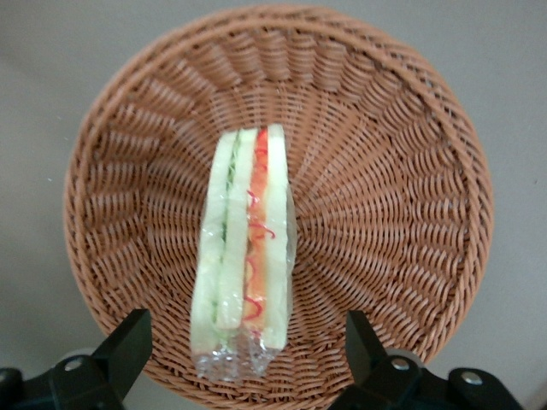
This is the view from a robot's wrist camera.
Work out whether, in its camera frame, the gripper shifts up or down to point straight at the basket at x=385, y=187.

Seen from the hand camera, aiming at the basket at x=385, y=187 calls for a shift up.

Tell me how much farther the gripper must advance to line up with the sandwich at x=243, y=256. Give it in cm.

The approach-axis offset between the TCP and the sandwich at x=243, y=256 is 2.1 cm.

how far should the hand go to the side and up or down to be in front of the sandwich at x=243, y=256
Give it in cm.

Lining up the fingers on the sandwich at x=243, y=256 means moving them 0.6 cm left and 2.3 cm up.

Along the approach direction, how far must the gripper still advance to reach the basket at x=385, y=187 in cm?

Only counting the approach direction, the basket at x=385, y=187 is forward of the fingertip plane by 10.5 cm.

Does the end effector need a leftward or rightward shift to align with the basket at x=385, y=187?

Relative to the gripper, the basket at x=385, y=187 is on the right.

